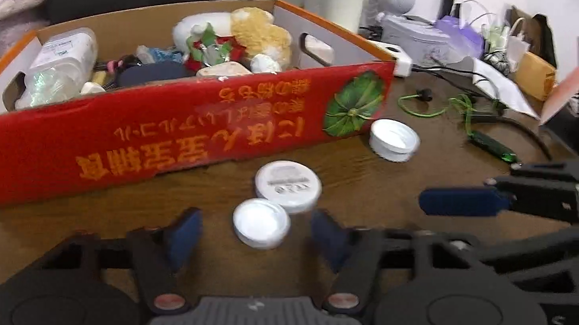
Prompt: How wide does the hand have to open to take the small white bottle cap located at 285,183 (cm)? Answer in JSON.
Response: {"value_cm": 4.1}

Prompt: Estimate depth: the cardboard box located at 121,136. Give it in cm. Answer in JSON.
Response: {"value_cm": 15.7}

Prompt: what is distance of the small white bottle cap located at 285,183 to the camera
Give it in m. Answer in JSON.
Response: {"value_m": 0.184}

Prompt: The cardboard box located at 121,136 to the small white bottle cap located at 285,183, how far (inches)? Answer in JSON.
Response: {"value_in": 4.0}

